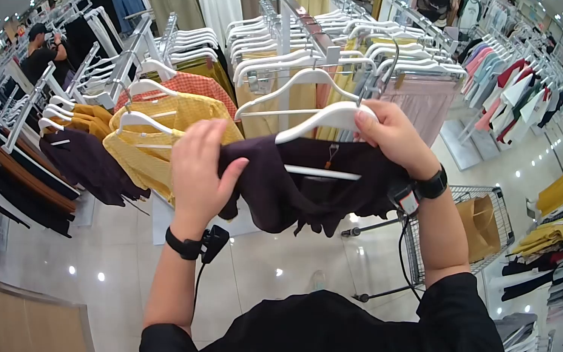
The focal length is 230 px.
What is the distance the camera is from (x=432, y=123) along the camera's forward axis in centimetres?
71.5

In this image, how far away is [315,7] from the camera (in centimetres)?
173.0

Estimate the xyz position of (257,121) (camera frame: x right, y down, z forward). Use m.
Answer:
(-0.123, -0.276, 1.144)

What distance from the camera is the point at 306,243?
1.52 metres

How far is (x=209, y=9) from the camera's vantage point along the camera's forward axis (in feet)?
5.23

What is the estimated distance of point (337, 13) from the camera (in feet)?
3.10

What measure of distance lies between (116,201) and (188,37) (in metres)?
0.89

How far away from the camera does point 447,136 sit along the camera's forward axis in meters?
1.95

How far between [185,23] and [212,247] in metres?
2.04

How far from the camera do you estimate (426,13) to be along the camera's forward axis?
4.940 ft

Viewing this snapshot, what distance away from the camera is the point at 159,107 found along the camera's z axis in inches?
22.46

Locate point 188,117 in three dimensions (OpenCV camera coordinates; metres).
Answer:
(-0.264, -0.162, 0.603)

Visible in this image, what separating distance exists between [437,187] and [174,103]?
629mm

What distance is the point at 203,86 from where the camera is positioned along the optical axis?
2.073 ft

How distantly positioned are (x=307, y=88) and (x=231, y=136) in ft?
1.63

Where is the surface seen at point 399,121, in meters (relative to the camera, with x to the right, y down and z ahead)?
(0.151, -0.067, 0.263)

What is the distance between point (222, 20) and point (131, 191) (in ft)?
5.63
